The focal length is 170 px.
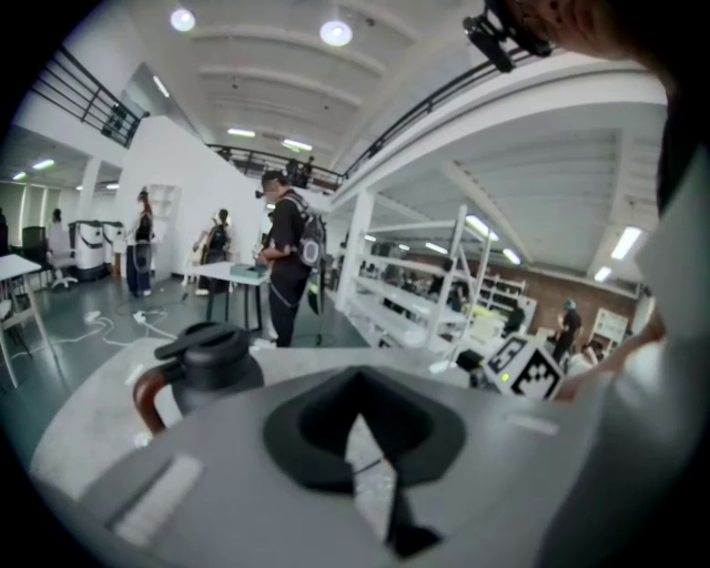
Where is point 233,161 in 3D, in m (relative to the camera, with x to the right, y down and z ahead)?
(-3.553, -3.550, 3.542)

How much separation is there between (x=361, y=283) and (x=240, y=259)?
2520mm

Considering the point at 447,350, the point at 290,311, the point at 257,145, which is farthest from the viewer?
the point at 257,145

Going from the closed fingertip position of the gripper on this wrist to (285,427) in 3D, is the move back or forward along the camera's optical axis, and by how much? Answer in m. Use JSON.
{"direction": "back", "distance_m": 0.065}

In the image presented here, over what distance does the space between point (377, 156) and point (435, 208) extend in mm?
1888

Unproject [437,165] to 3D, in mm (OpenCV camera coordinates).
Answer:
(950, -1375, 1596)

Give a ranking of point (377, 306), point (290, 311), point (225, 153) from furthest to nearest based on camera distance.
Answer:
point (225, 153)
point (377, 306)
point (290, 311)

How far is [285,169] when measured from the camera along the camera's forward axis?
4447 millimetres

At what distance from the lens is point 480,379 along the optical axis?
158 mm

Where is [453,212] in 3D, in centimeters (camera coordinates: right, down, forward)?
(217.5, -159.6, 327.2)

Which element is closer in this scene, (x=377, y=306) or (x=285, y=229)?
(x=285, y=229)

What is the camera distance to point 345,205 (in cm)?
399.4

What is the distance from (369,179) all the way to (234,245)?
2.886 m

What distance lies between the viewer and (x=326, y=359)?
518 mm

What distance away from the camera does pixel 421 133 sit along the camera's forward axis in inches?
54.85

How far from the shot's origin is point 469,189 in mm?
1922

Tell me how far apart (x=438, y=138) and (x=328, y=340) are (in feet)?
8.545

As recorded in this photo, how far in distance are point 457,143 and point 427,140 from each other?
405 mm

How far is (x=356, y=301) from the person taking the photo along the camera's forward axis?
112.79 inches

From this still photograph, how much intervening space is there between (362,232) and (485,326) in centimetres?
229.6

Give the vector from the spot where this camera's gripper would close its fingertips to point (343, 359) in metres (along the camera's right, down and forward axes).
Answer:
(-0.051, 0.207, 0.427)

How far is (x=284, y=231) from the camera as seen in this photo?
112.4 centimetres

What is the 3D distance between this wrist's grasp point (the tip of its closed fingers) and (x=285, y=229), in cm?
122.5

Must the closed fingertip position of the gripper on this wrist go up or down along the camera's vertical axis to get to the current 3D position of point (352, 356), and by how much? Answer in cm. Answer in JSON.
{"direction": "down", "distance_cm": 20.9}

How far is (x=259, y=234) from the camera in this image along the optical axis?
306.3cm

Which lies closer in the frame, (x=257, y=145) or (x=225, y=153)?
(x=225, y=153)

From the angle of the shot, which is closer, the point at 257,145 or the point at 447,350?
the point at 447,350
